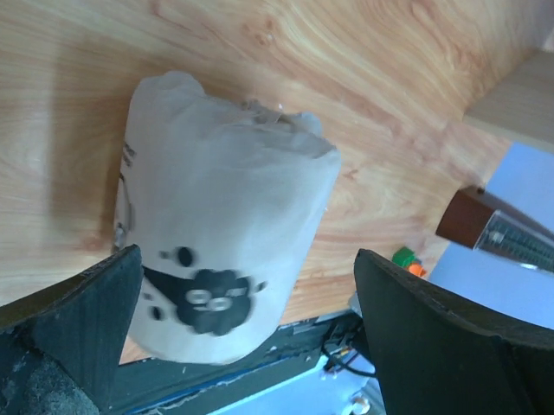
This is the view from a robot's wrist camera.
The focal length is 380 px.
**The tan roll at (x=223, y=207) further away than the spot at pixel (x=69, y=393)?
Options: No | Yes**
Yes

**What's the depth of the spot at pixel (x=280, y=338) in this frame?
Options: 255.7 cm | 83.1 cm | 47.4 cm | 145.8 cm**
47.4 cm

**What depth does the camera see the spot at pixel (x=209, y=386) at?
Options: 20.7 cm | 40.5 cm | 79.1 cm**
40.5 cm

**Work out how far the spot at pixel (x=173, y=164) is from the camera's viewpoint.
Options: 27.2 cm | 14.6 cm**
14.6 cm

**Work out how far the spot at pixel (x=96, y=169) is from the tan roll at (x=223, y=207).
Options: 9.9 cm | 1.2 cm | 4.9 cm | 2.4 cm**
9.9 cm

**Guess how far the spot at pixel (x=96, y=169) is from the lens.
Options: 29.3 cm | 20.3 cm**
20.3 cm

